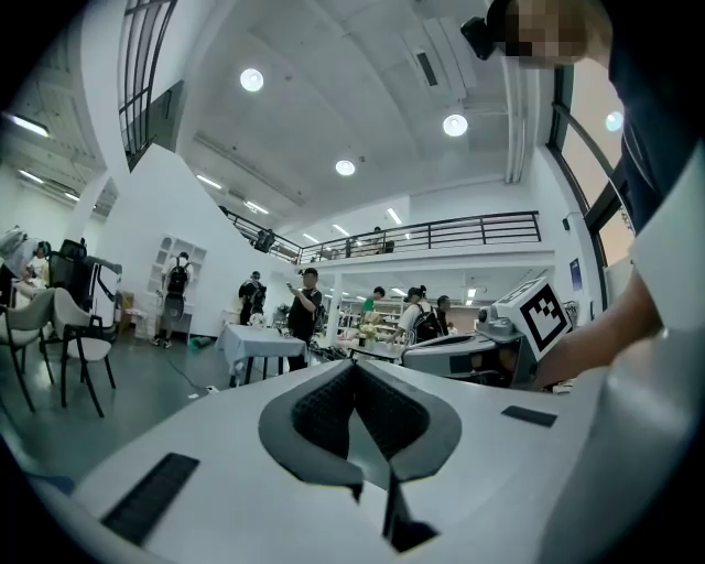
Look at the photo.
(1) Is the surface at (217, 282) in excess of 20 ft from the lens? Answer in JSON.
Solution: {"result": false}
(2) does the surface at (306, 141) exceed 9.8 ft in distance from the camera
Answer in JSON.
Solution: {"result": true}
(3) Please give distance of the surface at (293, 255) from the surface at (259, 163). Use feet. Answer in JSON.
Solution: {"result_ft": 14.6}
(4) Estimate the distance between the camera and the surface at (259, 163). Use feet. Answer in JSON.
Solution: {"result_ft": 18.6}
